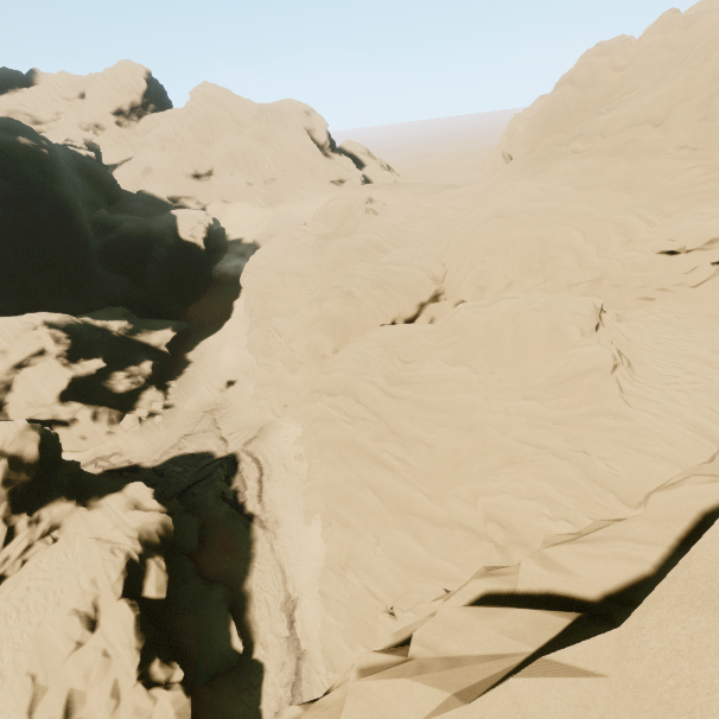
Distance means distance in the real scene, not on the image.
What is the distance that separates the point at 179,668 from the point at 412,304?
2370 cm

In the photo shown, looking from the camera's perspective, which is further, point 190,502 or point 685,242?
point 190,502

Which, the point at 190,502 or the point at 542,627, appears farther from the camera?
the point at 190,502

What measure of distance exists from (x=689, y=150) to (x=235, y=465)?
36.6 m

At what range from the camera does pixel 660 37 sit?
2249cm

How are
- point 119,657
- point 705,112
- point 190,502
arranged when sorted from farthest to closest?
1. point 190,502
2. point 705,112
3. point 119,657

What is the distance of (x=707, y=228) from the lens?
17800 millimetres

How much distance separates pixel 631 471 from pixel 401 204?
33.8m

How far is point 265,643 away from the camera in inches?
809

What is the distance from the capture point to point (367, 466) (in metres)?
20.6

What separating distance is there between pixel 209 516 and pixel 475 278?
998 inches

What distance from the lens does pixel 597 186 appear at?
22.0 metres

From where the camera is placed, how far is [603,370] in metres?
14.2

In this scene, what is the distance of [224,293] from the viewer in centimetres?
6016

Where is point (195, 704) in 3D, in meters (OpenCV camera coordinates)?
(-7.84, 16.47, 18.07)

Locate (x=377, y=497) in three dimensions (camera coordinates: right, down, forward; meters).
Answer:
(0.97, 7.21, 19.74)

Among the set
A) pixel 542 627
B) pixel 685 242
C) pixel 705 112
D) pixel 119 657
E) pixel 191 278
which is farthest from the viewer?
pixel 191 278

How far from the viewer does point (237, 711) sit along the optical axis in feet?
59.8

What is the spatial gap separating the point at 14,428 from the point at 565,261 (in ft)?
108

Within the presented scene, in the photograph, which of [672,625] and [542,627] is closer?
[672,625]

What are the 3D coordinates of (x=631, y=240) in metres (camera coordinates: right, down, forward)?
(14.86, -6.50, 20.62)

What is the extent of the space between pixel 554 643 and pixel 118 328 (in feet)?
165

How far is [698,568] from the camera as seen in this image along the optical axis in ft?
8.65
